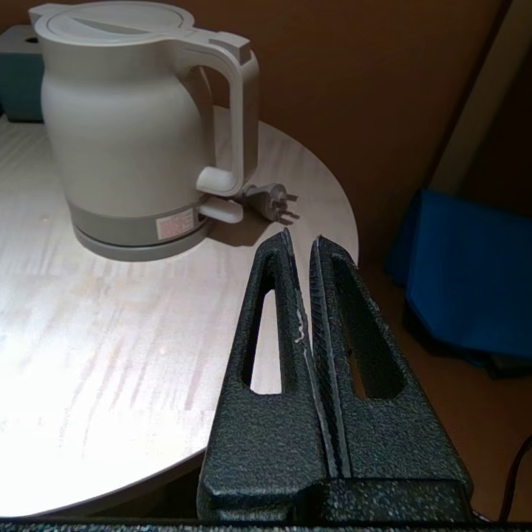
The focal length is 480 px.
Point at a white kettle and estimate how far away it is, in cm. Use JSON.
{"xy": [139, 125], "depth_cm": 34.2}
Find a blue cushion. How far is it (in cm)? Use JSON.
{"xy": [496, 273], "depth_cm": 71.4}
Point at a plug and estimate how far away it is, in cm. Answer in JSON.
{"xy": [267, 202], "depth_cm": 44.8}
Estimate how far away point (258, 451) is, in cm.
7.8
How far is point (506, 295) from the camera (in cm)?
70.8
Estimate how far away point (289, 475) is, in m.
0.07
